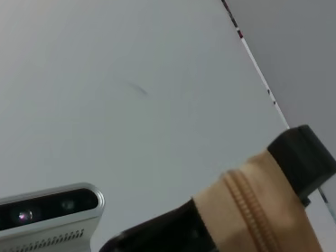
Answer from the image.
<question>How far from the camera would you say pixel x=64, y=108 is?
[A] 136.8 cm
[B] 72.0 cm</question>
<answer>[B] 72.0 cm</answer>
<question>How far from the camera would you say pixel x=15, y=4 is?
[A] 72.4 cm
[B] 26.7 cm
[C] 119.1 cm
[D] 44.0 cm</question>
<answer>[A] 72.4 cm</answer>
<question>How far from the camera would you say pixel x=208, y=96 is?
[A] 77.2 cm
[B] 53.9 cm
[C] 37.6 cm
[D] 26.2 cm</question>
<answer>[A] 77.2 cm</answer>
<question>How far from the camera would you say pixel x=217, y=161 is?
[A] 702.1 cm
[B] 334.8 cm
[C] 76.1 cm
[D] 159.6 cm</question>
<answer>[C] 76.1 cm</answer>
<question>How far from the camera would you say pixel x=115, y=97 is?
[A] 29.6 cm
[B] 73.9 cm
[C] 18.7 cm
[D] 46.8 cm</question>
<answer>[B] 73.9 cm</answer>
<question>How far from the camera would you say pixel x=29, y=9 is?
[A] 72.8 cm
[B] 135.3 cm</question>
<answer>[A] 72.8 cm</answer>
